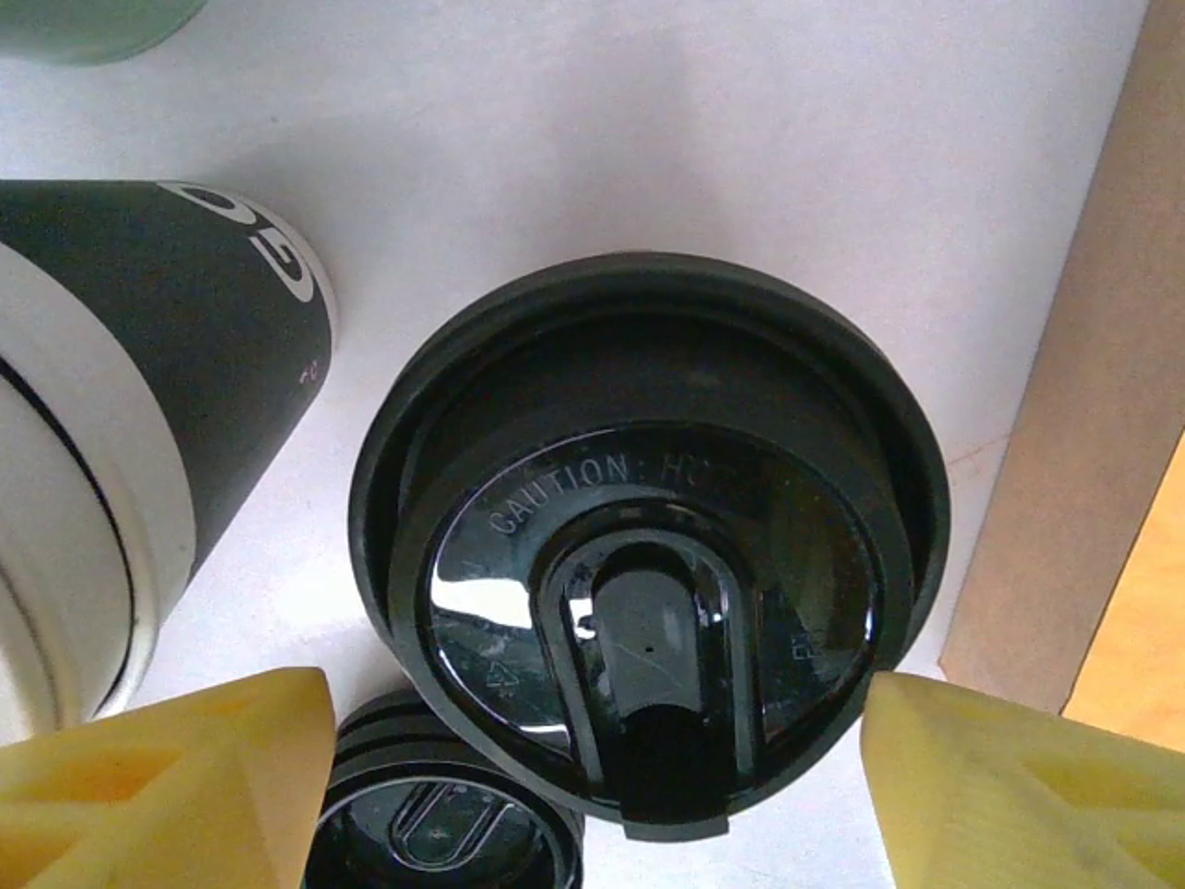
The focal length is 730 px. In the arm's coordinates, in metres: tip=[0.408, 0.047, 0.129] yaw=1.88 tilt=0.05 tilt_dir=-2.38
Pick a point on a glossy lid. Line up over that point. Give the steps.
Glossy lid: at (647, 538)
Spot straight below the gripper: (600, 672)
Offset right in the image ~ 0.006 m
Offset up in the image ~ 0.022 m
Image right, in the arm's axes = (cos(yaw), sin(yaw)) = (cos(1.88), sin(1.88)) = (-0.304, 0.953)
Image up, in the arm's axes = (-sin(yaw), cos(yaw)) = (-0.953, -0.304)
Move = offset right * image right + offset up * image up = 0.006 * (-0.304, 0.953) + 0.022 * (-0.953, -0.304) = (-0.023, -0.001) m
Target = tip + move = (0.408, 0.047) + (-0.023, -0.001) = (0.385, 0.046) m
Distance to move = sqrt((-0.023)**2 + (-0.001)**2) = 0.023 m
Lined up before moving (within 0.02 m)? 0.023 >= 0.02, so no
